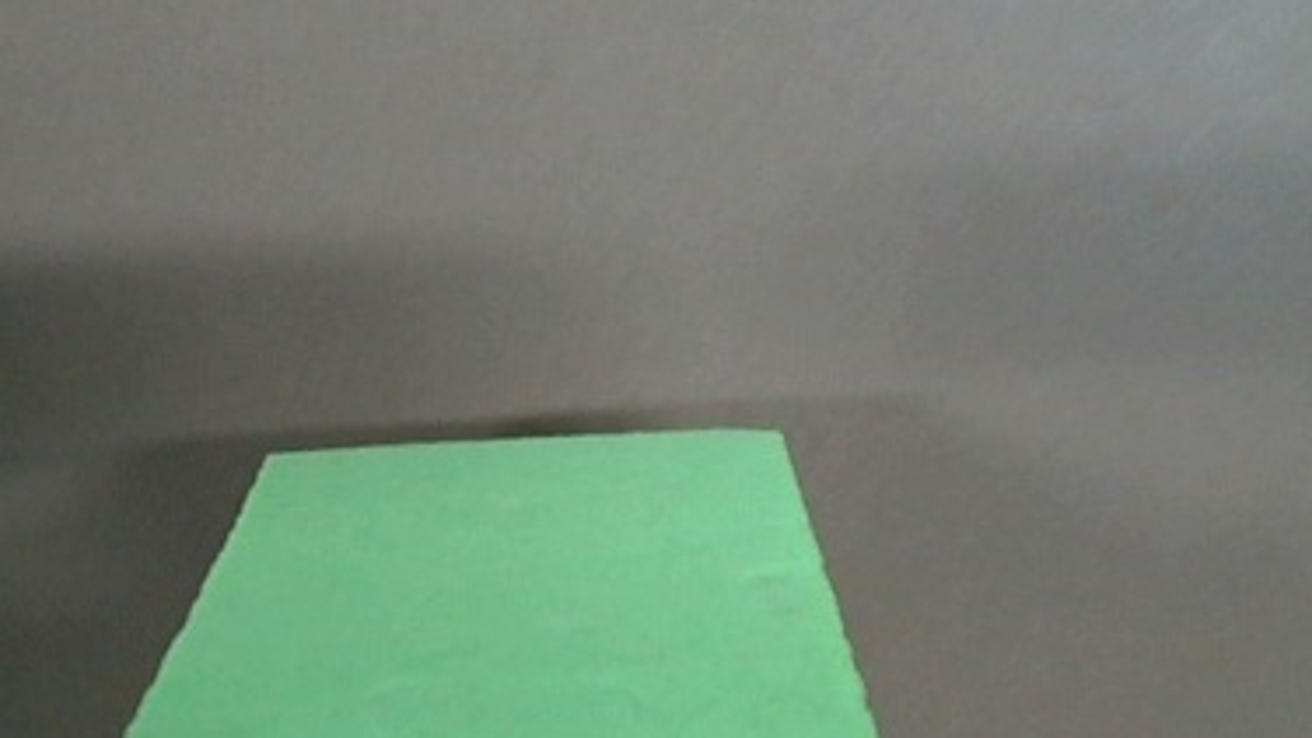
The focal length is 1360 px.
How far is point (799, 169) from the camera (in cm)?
19.7
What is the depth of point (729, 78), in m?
0.195
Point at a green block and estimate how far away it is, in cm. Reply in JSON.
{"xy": [519, 690], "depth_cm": 11.3}
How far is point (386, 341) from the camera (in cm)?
20.1
